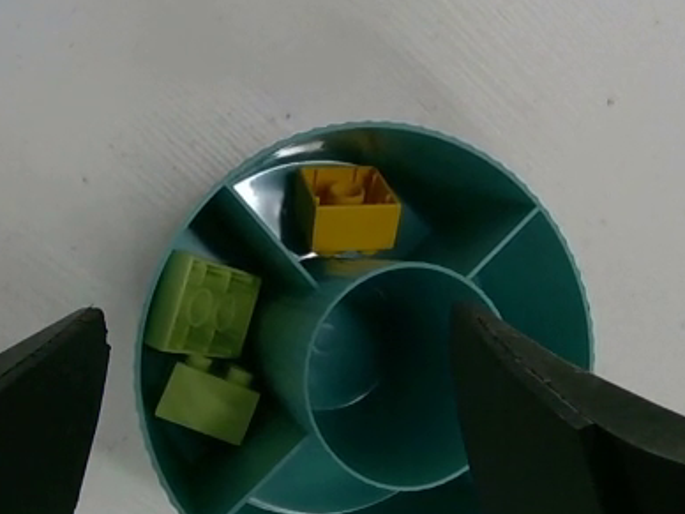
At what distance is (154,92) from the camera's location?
0.936 feet

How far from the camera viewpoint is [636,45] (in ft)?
1.17

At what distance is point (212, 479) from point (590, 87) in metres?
0.26

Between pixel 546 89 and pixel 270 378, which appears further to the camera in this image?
pixel 546 89

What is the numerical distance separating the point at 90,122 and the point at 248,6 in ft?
0.28

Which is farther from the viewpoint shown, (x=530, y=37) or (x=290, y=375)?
(x=530, y=37)

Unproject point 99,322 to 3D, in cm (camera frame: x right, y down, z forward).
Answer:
(-5.1, 1.4, 14.4)

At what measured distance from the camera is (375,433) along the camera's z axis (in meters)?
0.24

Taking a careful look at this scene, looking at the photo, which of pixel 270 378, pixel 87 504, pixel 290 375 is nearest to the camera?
pixel 290 375

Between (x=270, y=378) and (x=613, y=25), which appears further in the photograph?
(x=613, y=25)

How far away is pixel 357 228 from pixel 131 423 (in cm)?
12.5

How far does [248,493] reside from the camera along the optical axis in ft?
0.67

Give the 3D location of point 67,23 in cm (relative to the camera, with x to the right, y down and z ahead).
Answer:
(-11.2, -9.5, 27.5)

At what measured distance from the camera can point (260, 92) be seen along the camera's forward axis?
298 millimetres

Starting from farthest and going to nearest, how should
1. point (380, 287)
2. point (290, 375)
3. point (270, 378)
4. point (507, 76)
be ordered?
1. point (507, 76)
2. point (380, 287)
3. point (270, 378)
4. point (290, 375)

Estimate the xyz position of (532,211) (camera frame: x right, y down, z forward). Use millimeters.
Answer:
(61, -15, 230)

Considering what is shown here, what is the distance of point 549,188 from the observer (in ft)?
1.12

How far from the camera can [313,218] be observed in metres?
0.25

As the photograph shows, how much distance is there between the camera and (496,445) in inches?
4.54

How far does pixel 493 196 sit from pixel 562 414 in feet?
0.53

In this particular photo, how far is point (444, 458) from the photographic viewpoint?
0.669 feet

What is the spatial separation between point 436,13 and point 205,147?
0.13 m
